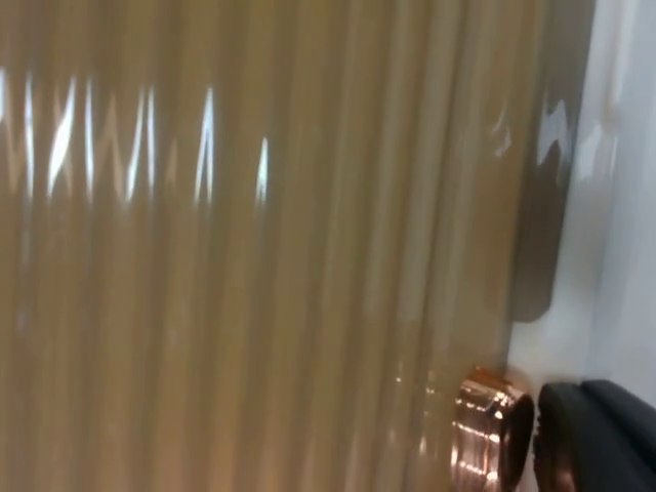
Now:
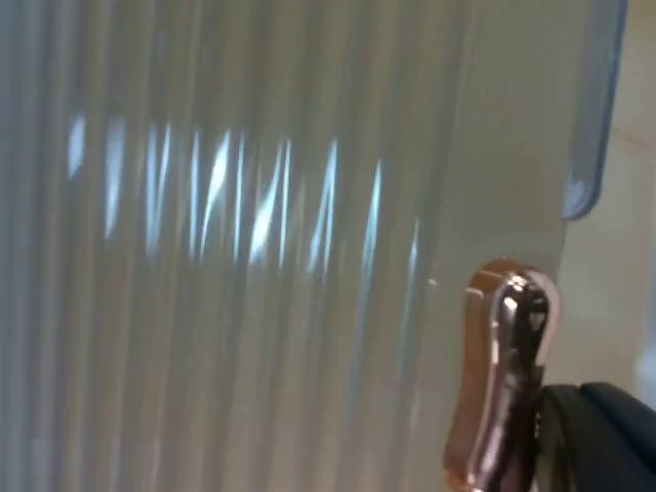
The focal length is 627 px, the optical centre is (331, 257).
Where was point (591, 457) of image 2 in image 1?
on the gripper
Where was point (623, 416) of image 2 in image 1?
on the gripper
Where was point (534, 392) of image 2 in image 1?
on the gripper
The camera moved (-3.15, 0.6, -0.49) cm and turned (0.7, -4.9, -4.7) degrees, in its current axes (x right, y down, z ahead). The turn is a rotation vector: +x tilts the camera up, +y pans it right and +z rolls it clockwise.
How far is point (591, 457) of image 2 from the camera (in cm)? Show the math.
In image 1: it moves with the camera, so can't triangulate
Depth ≈ 9.0 cm
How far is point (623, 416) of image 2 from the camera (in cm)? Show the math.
In image 1: it moves with the camera, so can't triangulate
Depth ≈ 10.2 cm
